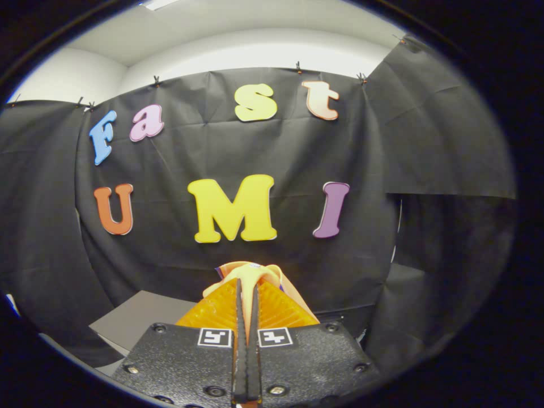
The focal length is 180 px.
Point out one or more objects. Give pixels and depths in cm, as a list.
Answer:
- flat grey panel (139,323): 27.8 cm

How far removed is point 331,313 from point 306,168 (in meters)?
0.917

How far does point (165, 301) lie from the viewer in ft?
1.381

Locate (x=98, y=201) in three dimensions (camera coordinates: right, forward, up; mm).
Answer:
(-935, 650, 21)

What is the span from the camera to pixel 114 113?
2.011 ft

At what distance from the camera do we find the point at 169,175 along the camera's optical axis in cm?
68.9

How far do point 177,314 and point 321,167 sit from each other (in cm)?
80.8

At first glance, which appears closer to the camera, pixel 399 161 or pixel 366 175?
pixel 399 161

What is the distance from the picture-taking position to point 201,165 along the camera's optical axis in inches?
27.46

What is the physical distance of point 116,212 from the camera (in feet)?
2.210

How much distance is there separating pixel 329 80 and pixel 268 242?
976 millimetres

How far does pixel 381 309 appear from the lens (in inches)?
26.38

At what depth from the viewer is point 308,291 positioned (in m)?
0.822

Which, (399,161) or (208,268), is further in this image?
(208,268)

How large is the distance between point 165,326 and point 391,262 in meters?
0.959

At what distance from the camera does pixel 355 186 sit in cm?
77.6

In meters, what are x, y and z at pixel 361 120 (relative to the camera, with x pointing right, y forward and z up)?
(0.450, 0.723, 0.458)

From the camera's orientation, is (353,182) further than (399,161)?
Yes
